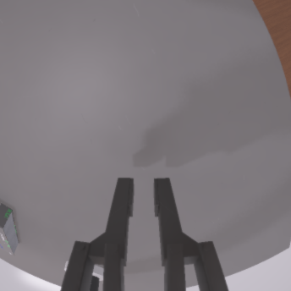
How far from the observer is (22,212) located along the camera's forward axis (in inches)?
6.81

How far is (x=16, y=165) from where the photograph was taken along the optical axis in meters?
0.128

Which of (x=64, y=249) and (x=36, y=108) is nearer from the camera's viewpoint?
(x=36, y=108)

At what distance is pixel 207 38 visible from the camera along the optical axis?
0.078m

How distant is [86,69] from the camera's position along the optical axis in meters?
0.089

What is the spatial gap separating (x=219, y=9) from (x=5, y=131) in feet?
0.577

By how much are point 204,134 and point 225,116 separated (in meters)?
0.019

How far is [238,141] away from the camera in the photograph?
4.50 inches

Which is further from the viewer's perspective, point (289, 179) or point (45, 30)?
point (289, 179)

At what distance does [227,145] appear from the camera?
4.60 inches

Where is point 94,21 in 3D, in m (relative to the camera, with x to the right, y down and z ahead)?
(-0.028, -0.068, 0.073)

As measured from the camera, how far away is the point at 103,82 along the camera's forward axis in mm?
93

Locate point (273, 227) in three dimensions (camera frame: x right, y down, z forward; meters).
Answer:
(0.216, 0.138, 0.205)

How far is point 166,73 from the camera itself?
9.1cm

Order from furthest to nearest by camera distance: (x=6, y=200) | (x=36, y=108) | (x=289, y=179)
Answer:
(x=6, y=200) > (x=289, y=179) > (x=36, y=108)

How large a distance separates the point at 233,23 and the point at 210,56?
2.7 centimetres

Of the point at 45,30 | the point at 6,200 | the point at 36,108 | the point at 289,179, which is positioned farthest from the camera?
the point at 6,200

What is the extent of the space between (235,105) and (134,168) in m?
0.086

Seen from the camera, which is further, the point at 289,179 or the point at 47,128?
the point at 289,179

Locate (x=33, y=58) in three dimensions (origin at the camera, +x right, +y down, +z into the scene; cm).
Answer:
(-7.1, -5.5, 8.2)

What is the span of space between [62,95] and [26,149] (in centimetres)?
6.2

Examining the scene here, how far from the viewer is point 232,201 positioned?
0.505ft

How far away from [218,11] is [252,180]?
14.3 centimetres
